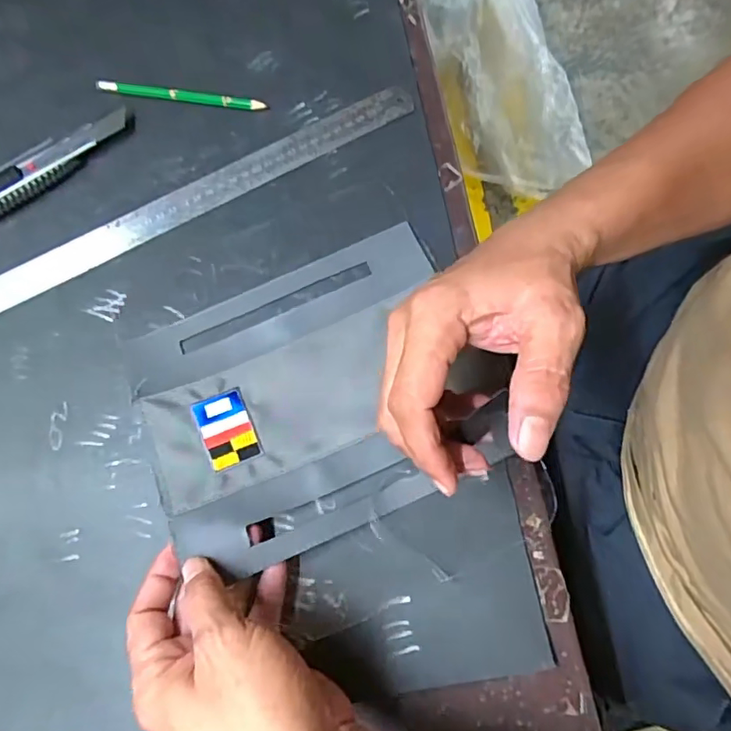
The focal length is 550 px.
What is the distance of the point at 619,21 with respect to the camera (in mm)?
1432

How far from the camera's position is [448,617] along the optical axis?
32.7 cm

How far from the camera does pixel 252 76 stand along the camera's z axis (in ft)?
1.410

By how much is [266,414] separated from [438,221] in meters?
0.183

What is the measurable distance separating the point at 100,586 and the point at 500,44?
1316 mm

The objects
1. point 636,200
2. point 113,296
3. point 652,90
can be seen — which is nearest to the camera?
point 636,200

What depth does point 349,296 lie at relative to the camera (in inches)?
15.14

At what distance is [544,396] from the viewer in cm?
22.4

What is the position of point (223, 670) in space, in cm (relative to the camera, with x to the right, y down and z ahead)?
(-6.3, 13.4, 24.8)

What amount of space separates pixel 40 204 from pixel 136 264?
9.2 centimetres

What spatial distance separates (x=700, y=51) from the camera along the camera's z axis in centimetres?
138.2

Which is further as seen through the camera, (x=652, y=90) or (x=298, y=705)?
(x=652, y=90)

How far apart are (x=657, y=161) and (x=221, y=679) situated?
330 millimetres

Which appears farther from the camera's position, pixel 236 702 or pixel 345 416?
pixel 345 416

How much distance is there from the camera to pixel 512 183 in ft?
4.124

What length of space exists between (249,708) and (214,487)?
0.128 meters

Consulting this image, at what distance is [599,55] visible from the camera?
137.1cm

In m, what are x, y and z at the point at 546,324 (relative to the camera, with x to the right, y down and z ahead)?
(0.077, -0.017, 0.236)

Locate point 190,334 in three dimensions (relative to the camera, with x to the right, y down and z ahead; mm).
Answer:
(-121, -22, 381)

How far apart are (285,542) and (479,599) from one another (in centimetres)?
11.8

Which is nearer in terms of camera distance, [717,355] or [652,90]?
[717,355]

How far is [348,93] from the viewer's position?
0.426 metres

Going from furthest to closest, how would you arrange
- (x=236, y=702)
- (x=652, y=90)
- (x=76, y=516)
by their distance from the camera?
(x=652, y=90) → (x=76, y=516) → (x=236, y=702)
